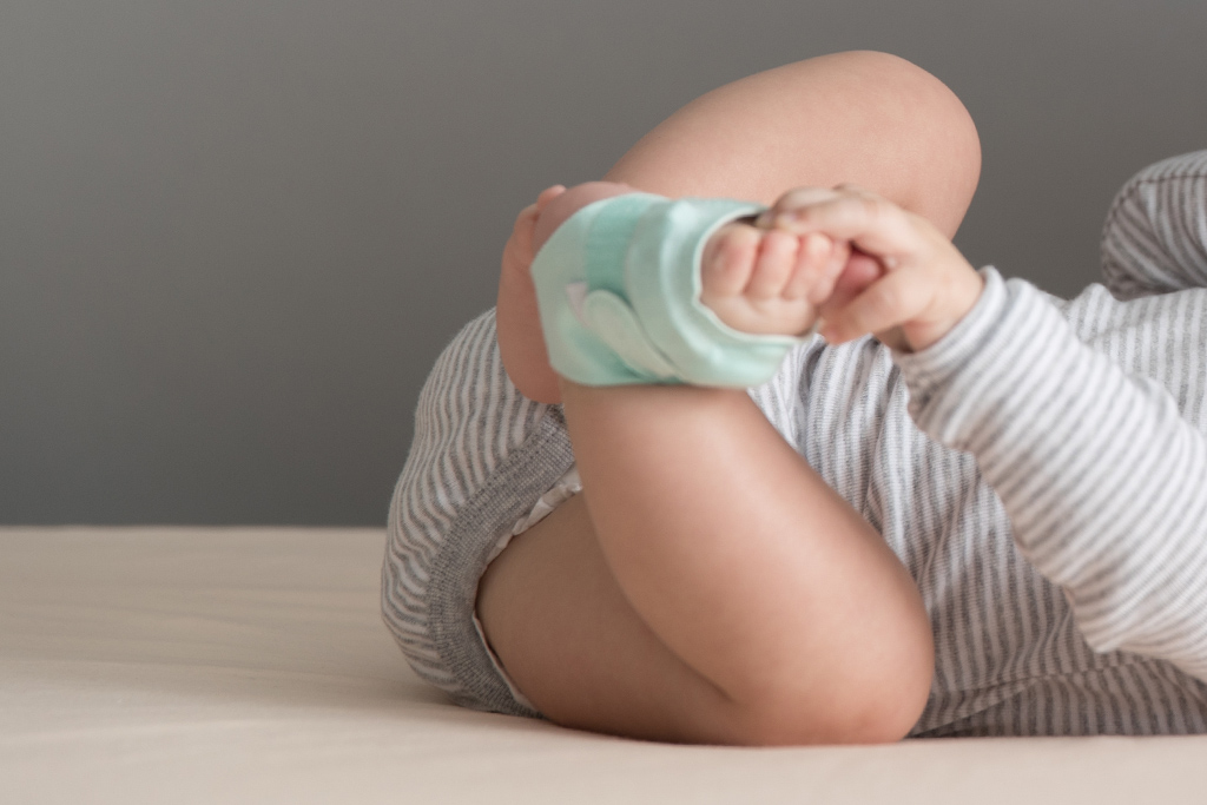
What's the depth to the mint green sock? A rough figure will do.
around 22 inches

How wide do my fingers need to spread to hold the mint green sock? A rough figure will do.
around 3 inches

